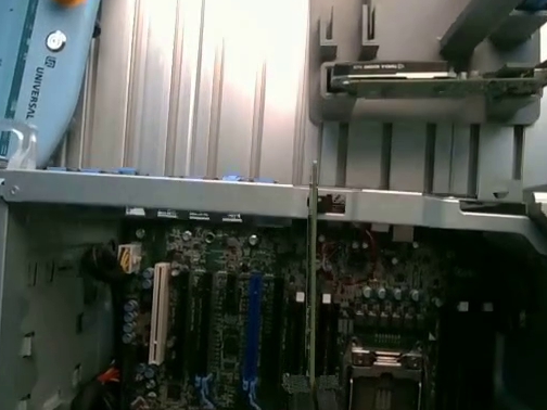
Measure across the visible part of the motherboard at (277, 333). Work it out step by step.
True span: about 27.5 cm
Opposite edges: (122, 336), (439, 330)
Apparent span = sqrt((439 - 122)^2 + (336 - 330)^2) = 317 px
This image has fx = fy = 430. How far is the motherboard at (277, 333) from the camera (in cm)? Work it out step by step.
Distance = focal length * true span / apparent span = 430 * 27.5 / 317 = 37.3 cm
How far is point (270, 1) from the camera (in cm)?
39.3
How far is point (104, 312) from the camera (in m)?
0.359
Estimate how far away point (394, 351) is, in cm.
36.9
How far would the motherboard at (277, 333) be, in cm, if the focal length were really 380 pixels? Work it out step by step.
Distance = focal length * true span / apparent span = 380 * 27.5 / 317 = 33.0 cm
